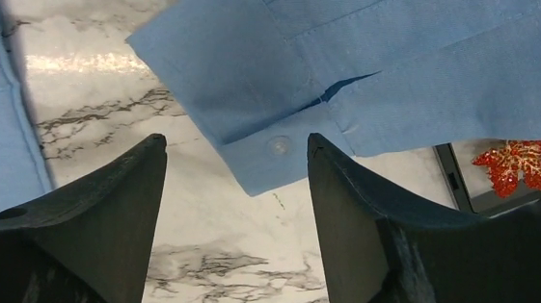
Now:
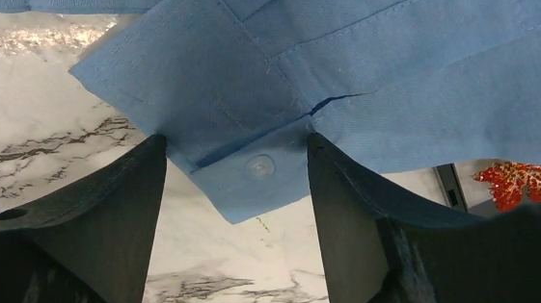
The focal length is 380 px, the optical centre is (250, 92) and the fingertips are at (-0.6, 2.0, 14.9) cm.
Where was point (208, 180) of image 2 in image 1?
[232, 156]
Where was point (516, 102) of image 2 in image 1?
[501, 84]
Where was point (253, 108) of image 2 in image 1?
[273, 86]
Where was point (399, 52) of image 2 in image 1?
[398, 37]
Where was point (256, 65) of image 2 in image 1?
[278, 45]
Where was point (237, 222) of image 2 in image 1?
[256, 197]
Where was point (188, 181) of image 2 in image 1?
[216, 154]
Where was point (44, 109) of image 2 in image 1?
[101, 78]
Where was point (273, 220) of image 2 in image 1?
[288, 197]
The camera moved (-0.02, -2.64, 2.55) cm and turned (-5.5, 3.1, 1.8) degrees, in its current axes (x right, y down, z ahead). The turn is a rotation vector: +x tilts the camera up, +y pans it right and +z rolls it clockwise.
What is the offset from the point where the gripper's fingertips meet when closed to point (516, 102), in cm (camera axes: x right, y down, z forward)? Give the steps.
Match in image 1: (501, 84)
Lens distortion: small
Corrected for the turn = (501, 84) rotated by (5.5, -3.1, -1.8) degrees = (473, 41)
Disparity in y = 41 - 102 = -61 px
Pixels from centre = 41 - 92 = -51 px
Depth = (focal length * move down - pixels from centre * move ahead) / disparity = (380 * (-2.64) - (-51) * 2.55) / (-61) = (-1003.2 - (-130.05)) / (-61) = -873.15 / (-61) = 14.3 cm
Right of the camera ≈ 10.2 cm
Down from the camera ≈ 0.4 cm
Offset = (right, down, depth) - fingertips = (10.2, 0.4, 14.3) - (-0.6, 2.0, 14.9) = (10.8, -1.6, -0.6) cm
Between the fingers? no
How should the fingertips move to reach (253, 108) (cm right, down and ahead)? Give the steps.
Match in image 1: (273, 86)
Lens distortion: small
Corrected for the turn = (273, 86) rotated by (5.5, -3.1, -1.8) degrees = (252, 49)
Disparity in y = 49 - 108 = -59 px
Pixels from centre = 49 - 92 = -43 px
Depth = (focal length * move down - pixels from centre * move ahead) / disparity = (380 * (-2.64) - (-43) * 2.55) / (-59) = (-1003.2 - (-109.65)) / (-59) = -893.55 / (-59) = 15.1 cm
Right of the camera = (x - centre x) * depth / focal length = (253 - 250) * 15.1 / 380 = 0.1 cm
Down from the camera = (y - centre y) * depth / focal length = (108 - 92) * 15.1 / 380 = 0.6 cm
Offset = (right, down, depth) - fingertips = (0.1, 0.6, 15.1) - (-0.6, 2.0, 14.9) = (0.7, -1.4, 0.2) cm
Between the fingers? maybe
